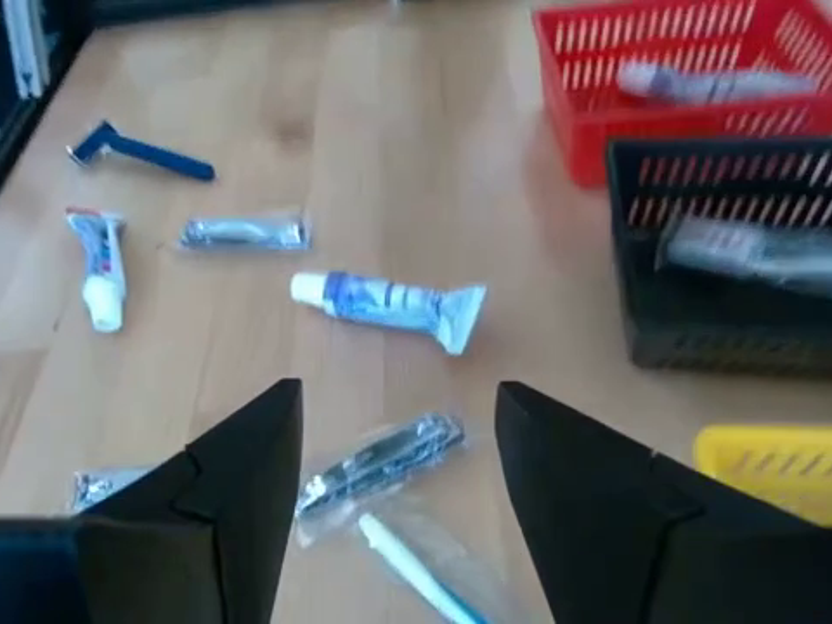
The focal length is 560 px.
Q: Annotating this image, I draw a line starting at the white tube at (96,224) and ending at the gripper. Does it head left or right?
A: right
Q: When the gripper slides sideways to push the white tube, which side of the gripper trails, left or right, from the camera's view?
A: right
